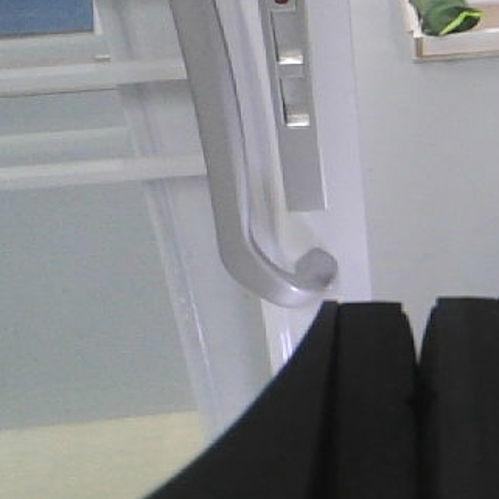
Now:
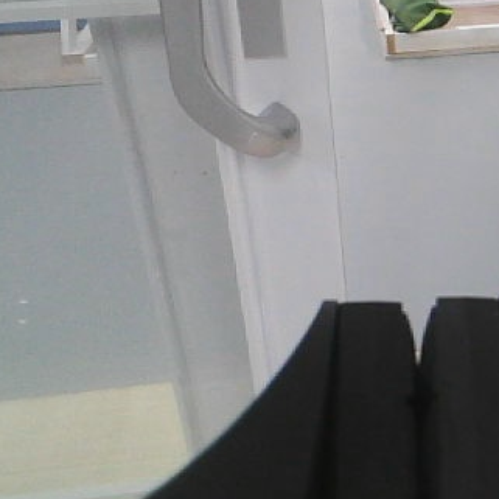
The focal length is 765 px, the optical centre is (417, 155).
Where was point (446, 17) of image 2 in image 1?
[475, 20]
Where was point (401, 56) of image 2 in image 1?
[430, 59]
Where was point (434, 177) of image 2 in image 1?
[461, 192]
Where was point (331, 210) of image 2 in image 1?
hidden
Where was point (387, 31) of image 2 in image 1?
[416, 34]
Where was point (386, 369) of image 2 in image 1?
on the gripper
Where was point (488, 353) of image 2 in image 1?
on the gripper
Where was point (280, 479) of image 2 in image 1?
on the gripper
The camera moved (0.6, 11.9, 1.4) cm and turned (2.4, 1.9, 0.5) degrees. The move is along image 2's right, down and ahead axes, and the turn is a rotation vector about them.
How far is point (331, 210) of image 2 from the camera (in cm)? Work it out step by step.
Same point in image 1: hidden, so can't triangulate
Depth by eye ≈ 54.4 cm
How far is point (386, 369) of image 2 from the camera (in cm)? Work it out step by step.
Same point in image 1: it moves with the camera, so can't triangulate
Depth by eye ≈ 9.7 cm
